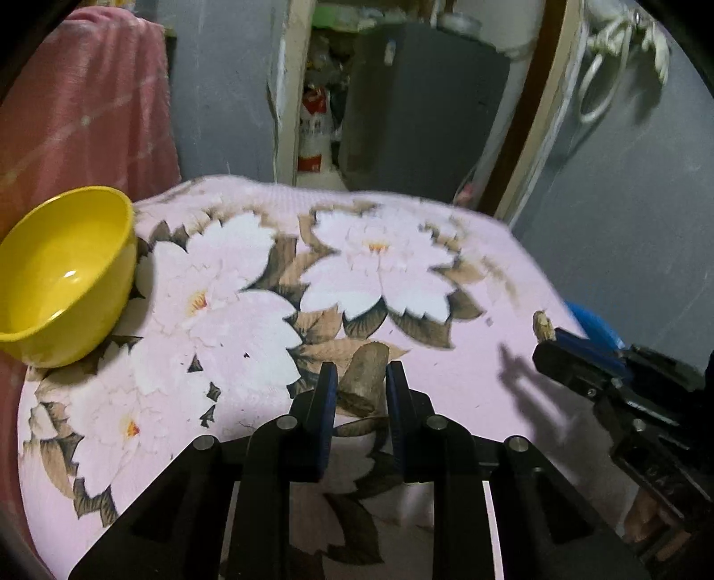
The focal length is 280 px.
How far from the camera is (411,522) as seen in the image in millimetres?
93

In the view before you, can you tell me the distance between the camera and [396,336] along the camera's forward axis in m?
0.160

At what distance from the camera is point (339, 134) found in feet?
4.217

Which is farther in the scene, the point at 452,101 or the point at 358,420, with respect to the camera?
the point at 452,101

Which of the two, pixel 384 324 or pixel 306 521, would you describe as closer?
pixel 306 521

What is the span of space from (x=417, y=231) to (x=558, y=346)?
0.131 metres

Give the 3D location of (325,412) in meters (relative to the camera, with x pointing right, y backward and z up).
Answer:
(-0.011, -0.087, -0.038)

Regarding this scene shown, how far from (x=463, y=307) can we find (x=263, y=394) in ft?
0.434

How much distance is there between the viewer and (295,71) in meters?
0.373

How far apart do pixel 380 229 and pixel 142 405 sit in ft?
0.626

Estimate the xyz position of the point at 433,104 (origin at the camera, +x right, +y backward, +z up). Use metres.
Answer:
(0.273, -0.780, 0.713)

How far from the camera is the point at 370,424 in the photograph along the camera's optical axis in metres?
0.129

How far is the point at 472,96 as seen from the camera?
2.529 feet

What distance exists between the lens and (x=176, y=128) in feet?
1.207

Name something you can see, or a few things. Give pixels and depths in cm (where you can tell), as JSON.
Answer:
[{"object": "brown crumpled scrap", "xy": [365, 384], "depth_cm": 12.2}, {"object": "grey cabinet", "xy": [420, 107], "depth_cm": 78.2}, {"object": "yellow bowl", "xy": [67, 277]}, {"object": "pink flowered cloth", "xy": [446, 379], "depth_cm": 14.5}]

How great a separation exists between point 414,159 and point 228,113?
0.759 metres

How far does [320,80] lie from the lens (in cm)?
107.0

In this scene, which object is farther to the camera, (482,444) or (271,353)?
(271,353)
